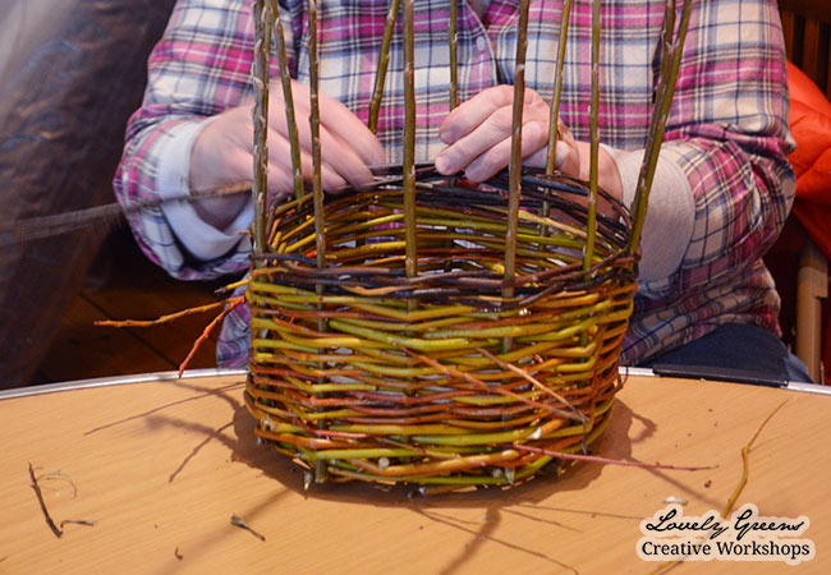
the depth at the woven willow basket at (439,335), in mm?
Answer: roughly 720 mm
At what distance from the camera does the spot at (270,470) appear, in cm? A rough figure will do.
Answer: roughly 81 cm
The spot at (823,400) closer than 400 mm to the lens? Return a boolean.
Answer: false
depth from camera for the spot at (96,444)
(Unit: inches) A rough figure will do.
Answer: roughly 33 in
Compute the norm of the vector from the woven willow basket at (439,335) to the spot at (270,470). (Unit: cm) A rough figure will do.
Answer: roughly 17 cm
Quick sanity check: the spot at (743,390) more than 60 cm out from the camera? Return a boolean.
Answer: true
